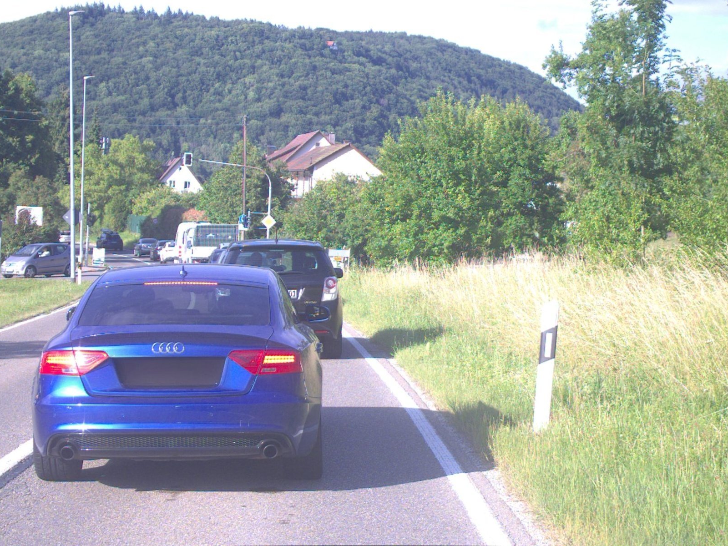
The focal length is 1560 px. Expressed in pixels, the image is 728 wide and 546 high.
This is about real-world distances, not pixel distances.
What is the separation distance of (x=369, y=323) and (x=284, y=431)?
786 inches

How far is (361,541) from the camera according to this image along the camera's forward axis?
8123 millimetres

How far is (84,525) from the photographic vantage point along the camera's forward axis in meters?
8.43

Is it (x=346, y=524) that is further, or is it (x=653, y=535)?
(x=346, y=524)

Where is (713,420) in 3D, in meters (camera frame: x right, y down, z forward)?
(2.61, 1.09, 11.65)

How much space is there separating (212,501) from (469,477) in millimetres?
1887

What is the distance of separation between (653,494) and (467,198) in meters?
43.9

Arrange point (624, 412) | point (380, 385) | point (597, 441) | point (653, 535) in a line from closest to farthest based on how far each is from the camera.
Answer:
1. point (653, 535)
2. point (597, 441)
3. point (624, 412)
4. point (380, 385)

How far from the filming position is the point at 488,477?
406 inches

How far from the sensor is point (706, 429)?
9824 mm

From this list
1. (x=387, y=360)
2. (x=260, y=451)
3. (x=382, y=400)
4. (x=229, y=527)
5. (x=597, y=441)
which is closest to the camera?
(x=229, y=527)

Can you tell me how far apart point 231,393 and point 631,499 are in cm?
234

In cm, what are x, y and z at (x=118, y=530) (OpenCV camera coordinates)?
(-132, 137, 836)

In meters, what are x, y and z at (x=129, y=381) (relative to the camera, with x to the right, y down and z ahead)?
(-1.32, 0.61, 8.76)

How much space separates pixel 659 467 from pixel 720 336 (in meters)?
5.15

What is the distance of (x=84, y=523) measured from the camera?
8628 mm

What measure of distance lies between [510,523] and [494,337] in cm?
1335

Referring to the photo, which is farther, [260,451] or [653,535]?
[260,451]

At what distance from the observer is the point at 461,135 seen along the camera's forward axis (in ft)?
172

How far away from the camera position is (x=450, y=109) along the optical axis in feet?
175

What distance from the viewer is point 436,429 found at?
42.5 feet

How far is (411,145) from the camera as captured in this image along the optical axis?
54.1m

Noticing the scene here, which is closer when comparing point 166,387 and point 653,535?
point 653,535
